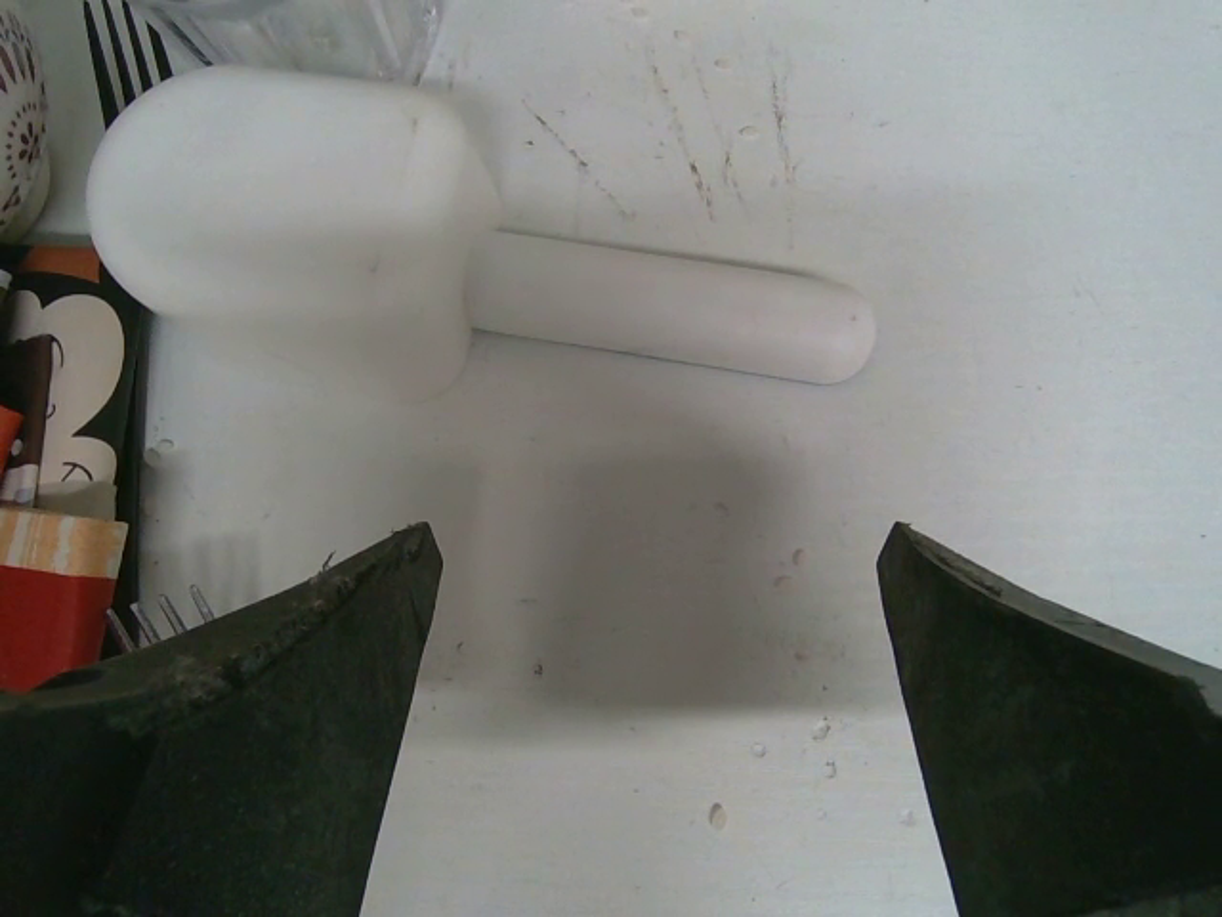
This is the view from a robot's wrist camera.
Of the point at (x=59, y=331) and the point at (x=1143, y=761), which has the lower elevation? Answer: the point at (x=59, y=331)
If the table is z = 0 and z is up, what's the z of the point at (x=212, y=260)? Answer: about 41 mm
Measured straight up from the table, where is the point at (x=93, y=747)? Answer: about 122 mm
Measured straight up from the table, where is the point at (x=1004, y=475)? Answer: about 0 mm
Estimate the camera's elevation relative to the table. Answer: about 179 mm
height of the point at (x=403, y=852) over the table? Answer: about 0 mm
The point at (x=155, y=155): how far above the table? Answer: about 43 mm
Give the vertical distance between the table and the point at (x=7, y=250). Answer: about 19 mm
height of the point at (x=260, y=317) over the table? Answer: about 33 mm
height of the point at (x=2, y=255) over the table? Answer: about 19 mm
